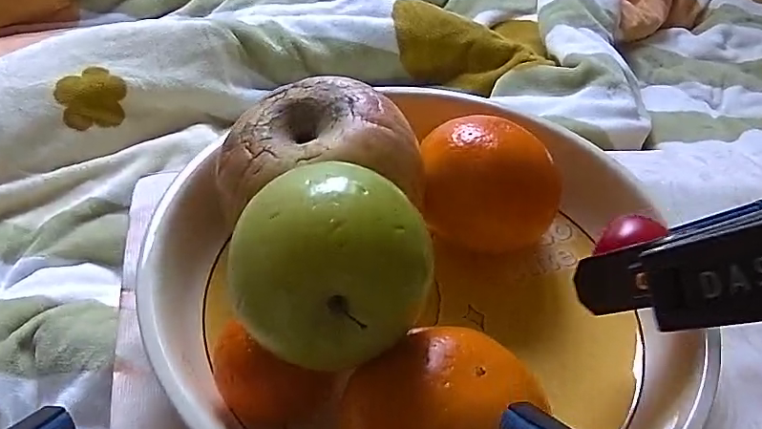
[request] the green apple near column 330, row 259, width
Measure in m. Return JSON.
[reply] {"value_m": 0.05}
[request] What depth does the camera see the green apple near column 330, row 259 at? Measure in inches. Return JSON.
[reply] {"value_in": 6}
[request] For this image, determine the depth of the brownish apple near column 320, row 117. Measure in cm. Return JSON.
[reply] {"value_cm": 23}
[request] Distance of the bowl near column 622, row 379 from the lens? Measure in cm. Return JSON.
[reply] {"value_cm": 22}
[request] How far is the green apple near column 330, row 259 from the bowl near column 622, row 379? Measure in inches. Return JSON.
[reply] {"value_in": 5}
